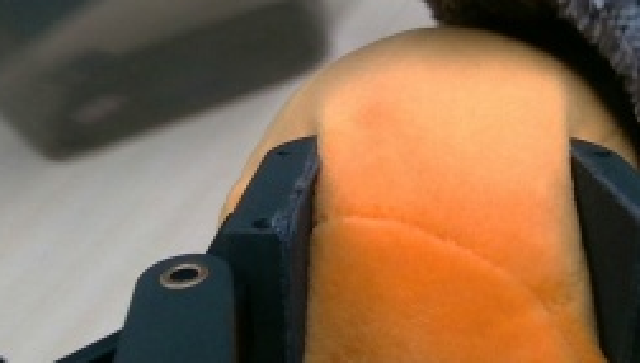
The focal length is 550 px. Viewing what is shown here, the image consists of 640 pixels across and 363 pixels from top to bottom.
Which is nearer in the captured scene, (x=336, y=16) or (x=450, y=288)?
(x=450, y=288)

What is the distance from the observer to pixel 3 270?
0.302 metres

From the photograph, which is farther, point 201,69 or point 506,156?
point 201,69

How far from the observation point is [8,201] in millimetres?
344

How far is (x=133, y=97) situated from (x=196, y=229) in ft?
0.343

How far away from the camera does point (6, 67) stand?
12.24 inches

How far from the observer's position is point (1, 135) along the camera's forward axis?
402mm

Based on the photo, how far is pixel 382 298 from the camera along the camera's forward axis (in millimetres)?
78

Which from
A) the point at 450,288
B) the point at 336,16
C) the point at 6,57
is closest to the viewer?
the point at 450,288

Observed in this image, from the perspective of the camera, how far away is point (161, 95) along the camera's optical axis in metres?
0.341

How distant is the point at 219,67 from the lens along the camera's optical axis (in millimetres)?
336

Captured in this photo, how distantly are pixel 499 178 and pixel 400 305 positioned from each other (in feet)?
0.082

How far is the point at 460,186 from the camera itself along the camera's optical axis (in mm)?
84

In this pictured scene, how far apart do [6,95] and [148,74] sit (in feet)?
0.245

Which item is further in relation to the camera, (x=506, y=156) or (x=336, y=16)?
(x=336, y=16)

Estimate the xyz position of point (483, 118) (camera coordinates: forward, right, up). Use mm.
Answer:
(91, 28, 11)

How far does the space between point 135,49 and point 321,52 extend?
109mm

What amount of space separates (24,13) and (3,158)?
124mm

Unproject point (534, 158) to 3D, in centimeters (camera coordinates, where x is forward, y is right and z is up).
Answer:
(8.5, 3.5, 0.4)

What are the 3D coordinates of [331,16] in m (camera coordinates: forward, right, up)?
(0.400, 0.009, 0.121)

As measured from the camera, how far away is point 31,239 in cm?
31.3

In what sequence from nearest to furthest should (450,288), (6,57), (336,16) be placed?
(450,288)
(6,57)
(336,16)

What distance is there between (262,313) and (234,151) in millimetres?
252
